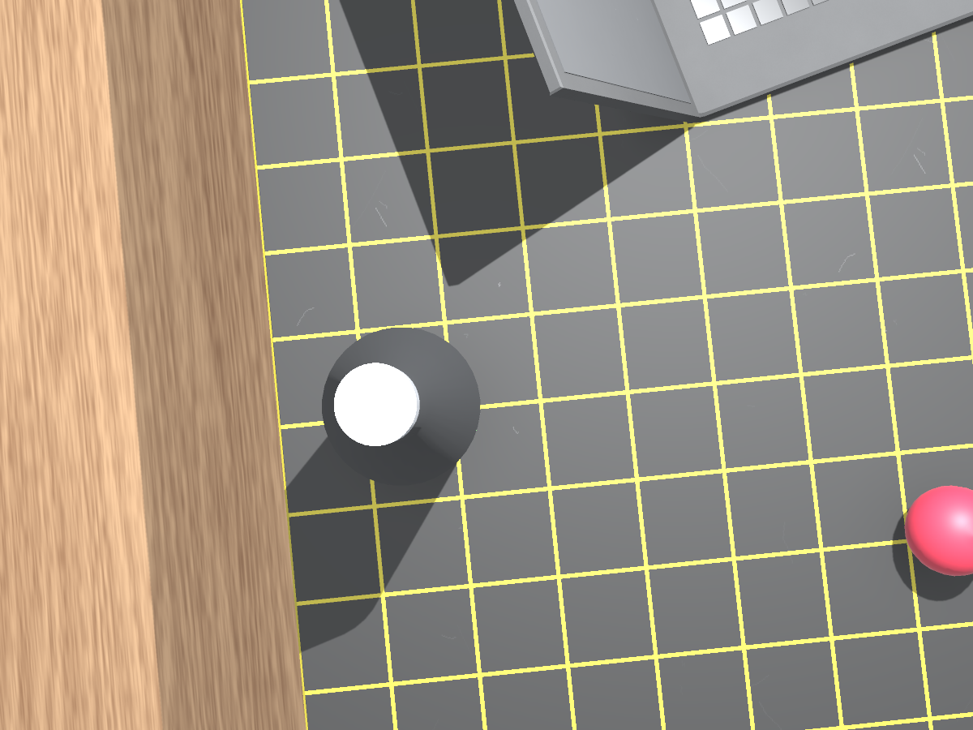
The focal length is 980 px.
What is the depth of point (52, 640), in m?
1.478
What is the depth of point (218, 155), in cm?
151.4
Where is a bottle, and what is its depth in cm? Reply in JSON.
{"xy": [395, 405], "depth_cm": 35.4}
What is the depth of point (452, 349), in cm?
46.7
